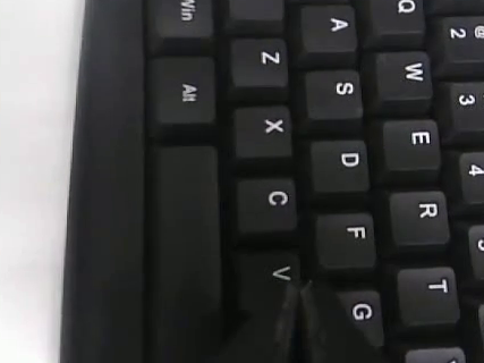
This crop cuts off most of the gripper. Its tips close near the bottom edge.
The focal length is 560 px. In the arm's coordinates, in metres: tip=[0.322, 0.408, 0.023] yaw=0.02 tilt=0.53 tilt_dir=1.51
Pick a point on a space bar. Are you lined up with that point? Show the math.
Space bar: pixel (184, 221)
Spot straight below the gripper: (293, 348)
Gap right in the image ≈ -0.026 m
Gap up in the image ≈ 0.029 m
Image right, in the arm's axes = (cos(yaw), sin(yaw)) = (cos(0.02), sin(0.02)) = (1.000, 0.020)
Image up, in the arm's axes = (-sin(yaw), cos(yaw)) = (-0.020, 1.000)
Move = gap right × image right + gap up × image up = -0.026 × (1.000, 0.020) + 0.029 × (-0.020, 1.000) = (-0.027, 0.028) m
Target = tip + move = (0.322, 0.408) + (-0.027, 0.028) = (0.295, 0.436) m
Length of the move = √((-0.027)² + 0.028²) = 0.039 m
Lined up (within 0.02 m)? 0.039 ≥ 0.02, so no
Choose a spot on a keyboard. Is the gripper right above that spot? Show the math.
Keyboard: pixel (375, 121)
Spot straight below the gripper: (293, 348)
Gap right in the image ≈ 0.021 m
Gap up in the image ≈ 0.057 m
Image right, in the arm's axes = (cos(yaw), sin(yaw)) = (cos(0.02), sin(0.02)) = (1.000, 0.020)
Image up, in the arm's axes = (-sin(yaw), cos(yaw)) = (-0.020, 1.000)
Move = gap right × image right + gap up × image up = 0.021 × (1.000, 0.020) + 0.057 × (-0.020, 1.000) = (0.020, 0.057) m
Target = tip + move = (0.322, 0.408) + (0.020, 0.057) = (0.342, 0.465) m
Length of the move = √(0.020² + 0.057²) = 0.060 m
Lined up (within 0.02 m)? 0.060 ≥ 0.02, so no
